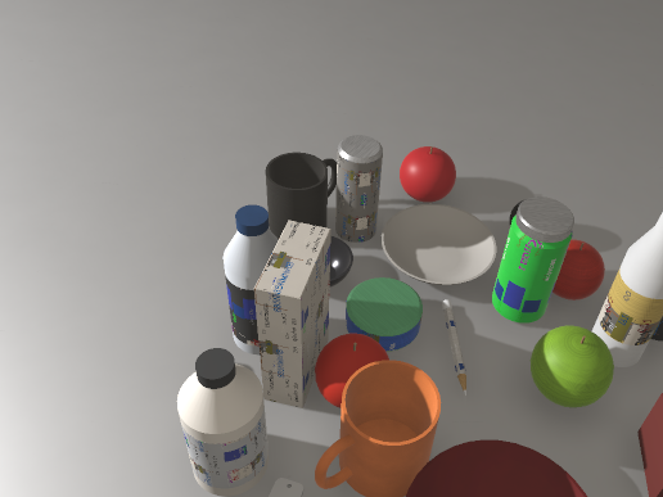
proximity winner the box at (293,312) vs the pencil at (455,344): The box.
estimated depth of the bowl at (438,244): 86.1 centimetres.
the spot at (555,337) distance to camera: 67.0 centimetres.
range to the spot at (572,285): 76.1 centimetres.
the spot at (251,383) depth (from camera): 57.4 centimetres.
sensor-to-spot at (244,218) distance: 63.8 centimetres.
the spot at (386,329) distance to camera: 72.2 centimetres.
